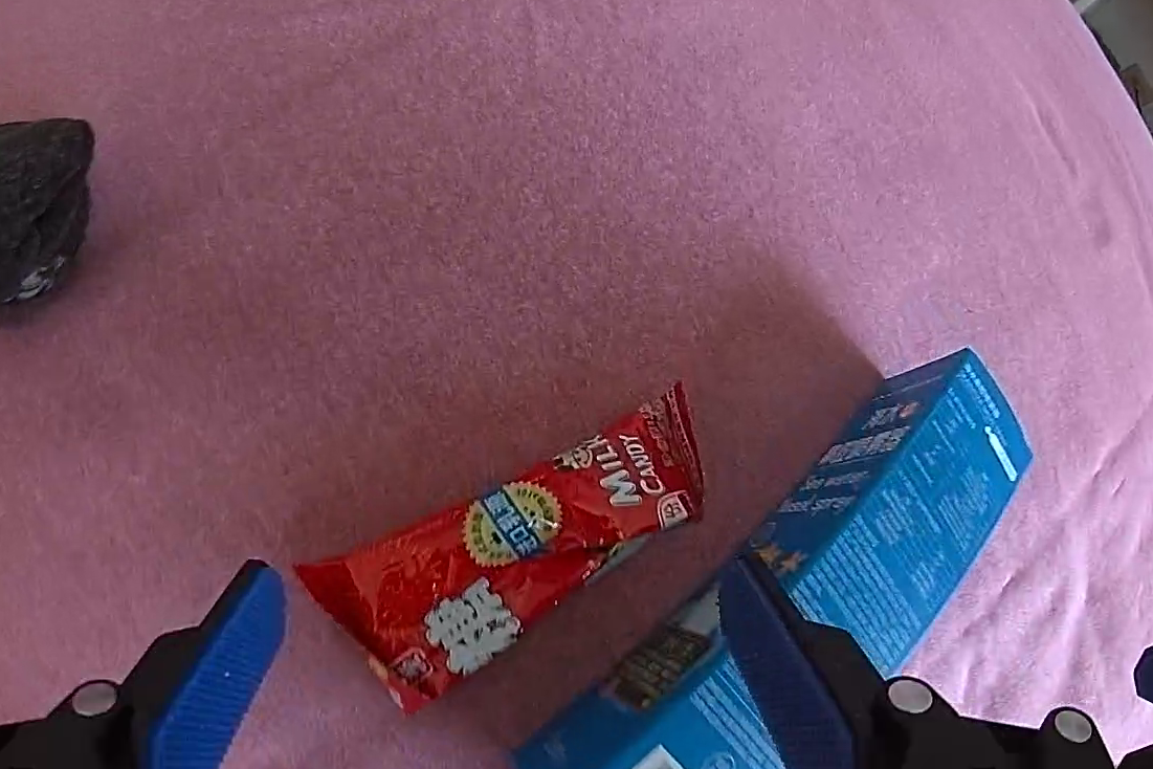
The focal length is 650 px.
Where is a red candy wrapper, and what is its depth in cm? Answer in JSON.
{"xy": [438, 597], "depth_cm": 14.9}
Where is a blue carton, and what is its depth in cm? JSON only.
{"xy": [659, 768], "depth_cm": 12.2}
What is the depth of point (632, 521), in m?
0.153
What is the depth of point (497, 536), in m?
0.150
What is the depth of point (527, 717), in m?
0.164
